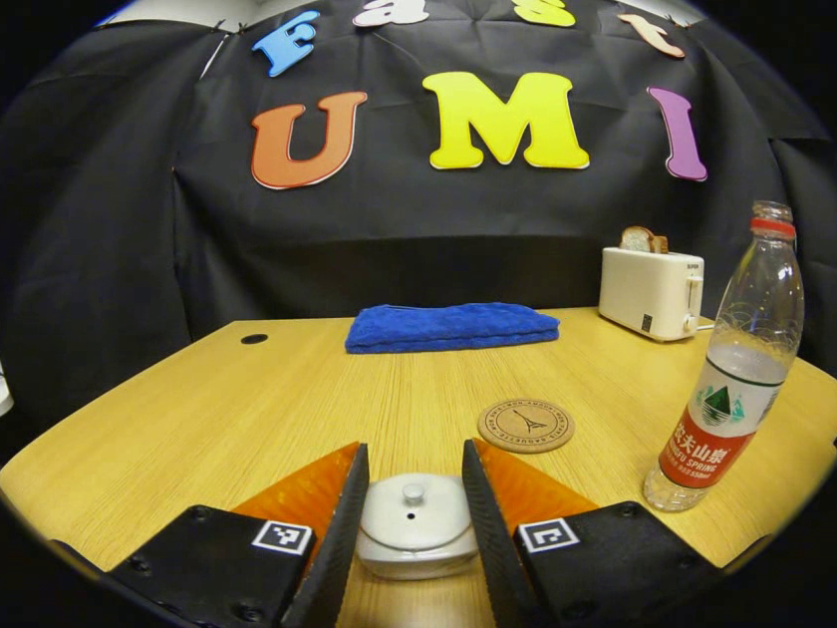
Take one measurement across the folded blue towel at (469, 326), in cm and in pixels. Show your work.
Real size ~ 32.6 cm
Edge pixels: (348, 330), (558, 324)
Size in the image = sqrt((558 - 348)**2 + (330 - 324)**2) = 210 px
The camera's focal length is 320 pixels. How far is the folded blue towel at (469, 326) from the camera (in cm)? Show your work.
Depth = focal length * real size / size in the image = 320 * 32.6 / 210 = 49.7 cm
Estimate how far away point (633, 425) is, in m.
0.227
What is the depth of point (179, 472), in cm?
17.9
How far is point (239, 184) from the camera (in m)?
0.621
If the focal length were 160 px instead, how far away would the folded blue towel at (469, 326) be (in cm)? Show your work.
Depth = focal length * real size / size in the image = 160 * 32.6 / 210 = 24.8 cm
